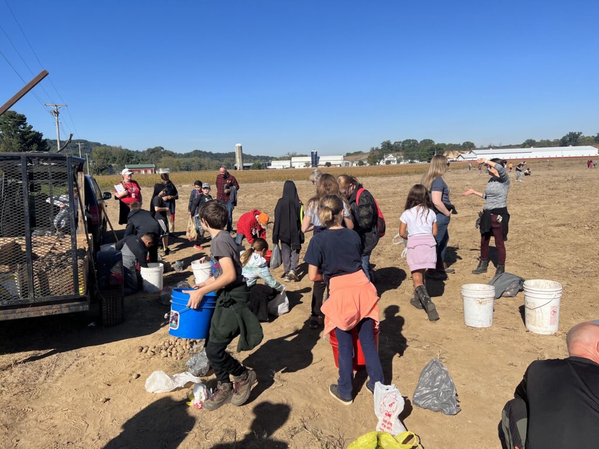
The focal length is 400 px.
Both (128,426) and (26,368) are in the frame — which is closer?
(128,426)

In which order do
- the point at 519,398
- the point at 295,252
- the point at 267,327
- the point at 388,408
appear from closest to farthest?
the point at 519,398, the point at 388,408, the point at 267,327, the point at 295,252

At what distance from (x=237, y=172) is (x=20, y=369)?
76.4 m

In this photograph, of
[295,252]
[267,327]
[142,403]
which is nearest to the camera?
[142,403]

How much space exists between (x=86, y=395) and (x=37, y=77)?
10185 mm

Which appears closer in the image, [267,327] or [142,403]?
[142,403]

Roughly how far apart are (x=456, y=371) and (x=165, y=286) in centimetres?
497

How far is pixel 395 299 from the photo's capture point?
6023 mm

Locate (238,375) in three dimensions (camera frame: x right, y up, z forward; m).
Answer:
(-0.52, -1.28, 3.43)

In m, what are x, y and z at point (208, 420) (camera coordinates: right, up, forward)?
(-0.74, -1.59, 3.27)

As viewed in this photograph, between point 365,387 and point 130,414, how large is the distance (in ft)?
6.77

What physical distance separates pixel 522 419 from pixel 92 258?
14.9ft

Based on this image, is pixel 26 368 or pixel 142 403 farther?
pixel 26 368

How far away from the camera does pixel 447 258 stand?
319 inches

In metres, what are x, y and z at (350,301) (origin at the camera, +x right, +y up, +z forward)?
(0.41, -0.61, 3.22)

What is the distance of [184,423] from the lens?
128 inches

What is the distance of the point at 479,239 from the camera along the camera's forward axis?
9812 mm

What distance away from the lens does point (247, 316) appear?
3.29m

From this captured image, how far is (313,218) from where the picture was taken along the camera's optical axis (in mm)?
5219

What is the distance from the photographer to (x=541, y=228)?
10555 mm

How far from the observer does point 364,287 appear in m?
3.30

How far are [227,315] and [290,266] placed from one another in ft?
12.9

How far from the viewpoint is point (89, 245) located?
15.3 ft
